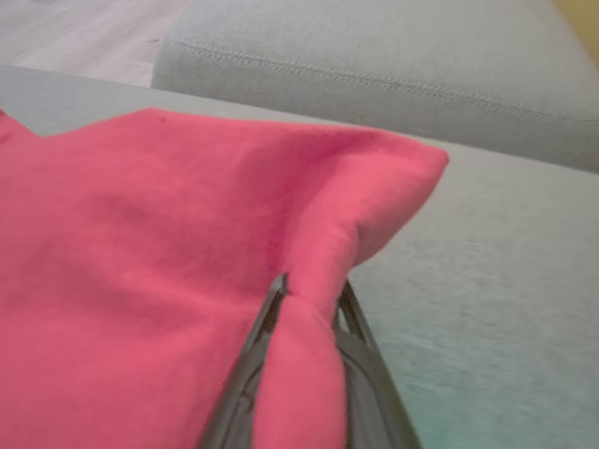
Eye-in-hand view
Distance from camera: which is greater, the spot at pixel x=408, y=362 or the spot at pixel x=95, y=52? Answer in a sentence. Comparing the spot at pixel x=408, y=362 with the spot at pixel x=95, y=52, the object at greater depth is the spot at pixel x=95, y=52.
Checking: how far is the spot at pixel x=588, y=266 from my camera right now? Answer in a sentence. The picture puts the spot at pixel x=588, y=266 at a depth of 18.5 centimetres.
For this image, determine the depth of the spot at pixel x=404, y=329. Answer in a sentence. The scene depth at the spot at pixel x=404, y=329 is 14.7 centimetres.
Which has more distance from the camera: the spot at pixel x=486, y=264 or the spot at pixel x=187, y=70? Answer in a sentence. In this photo, of the spot at pixel x=187, y=70 and the spot at pixel x=486, y=264, the more distant one is the spot at pixel x=187, y=70.
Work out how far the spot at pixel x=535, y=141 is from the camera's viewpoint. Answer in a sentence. Relative to the camera, the spot at pixel x=535, y=141 sits at a depth of 40.9 centimetres.
